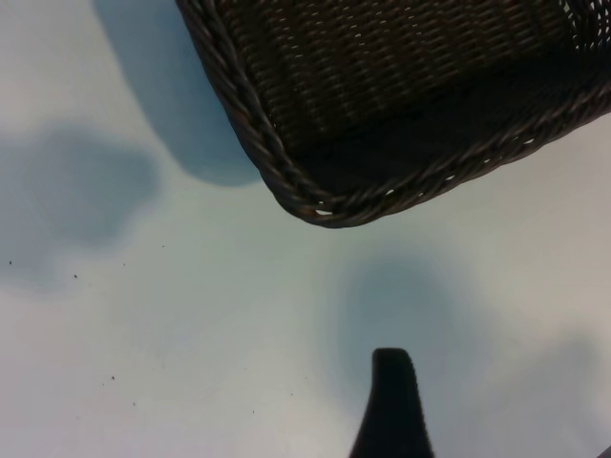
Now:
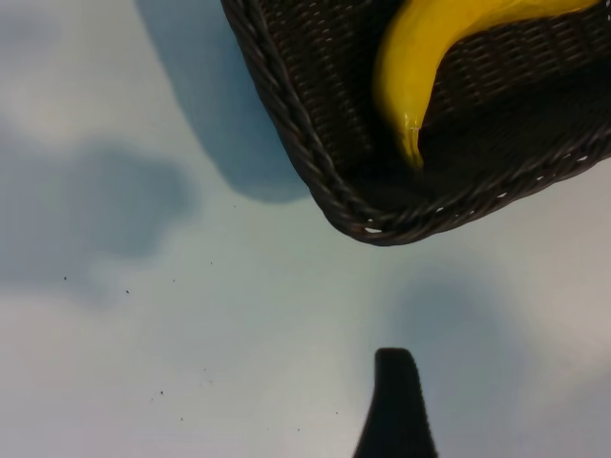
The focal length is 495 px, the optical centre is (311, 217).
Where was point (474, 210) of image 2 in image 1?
[422, 192]
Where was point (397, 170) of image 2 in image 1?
[352, 153]
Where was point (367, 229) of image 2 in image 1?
[317, 211]
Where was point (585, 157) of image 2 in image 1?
[532, 140]
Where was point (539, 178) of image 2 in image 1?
[487, 161]
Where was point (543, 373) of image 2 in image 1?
[494, 350]
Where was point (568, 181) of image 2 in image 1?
[519, 164]
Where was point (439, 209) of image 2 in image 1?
[389, 191]
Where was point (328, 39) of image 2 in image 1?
[282, 19]
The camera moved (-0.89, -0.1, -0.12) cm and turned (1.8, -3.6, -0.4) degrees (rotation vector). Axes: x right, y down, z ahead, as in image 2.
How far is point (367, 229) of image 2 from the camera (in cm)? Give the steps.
Same point in image 1: (317, 211)
Lens distortion: small
Without the rotation = (317, 211) rotated by (-1.8, 3.6, 0.4) degrees = (348, 227)
Shift in x = 348 - 367 = -19 px
Pixels from centre = 348 - 311 = 37 px
Depth = (focal length * move right - pixels from centre * move ahead) / shift = (495 * (-0.89) - 37 * (-0.12)) / (-19) = (-440.55 - (-4.44)) / (-19) = -436.11 / (-19) = 23.0 cm
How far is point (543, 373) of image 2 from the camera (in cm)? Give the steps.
Same point in image 1: (494, 350)
Lens distortion: small
Without the rotation = (494, 350) rotated by (-1.8, 3.6, 0.4) degrees = (531, 372)
Shift in x = 531 - 543 = -12 px
Pixels from centre = 531 - 311 = 220 px
Depth = (focal length * move right - pixels from centre * move ahead) / shift = (495 * (-0.89) - 220 * (-0.12)) / (-12) = (-440.55 - (-26.4)) / (-12) = -414.15 / (-12) = 34.5 cm
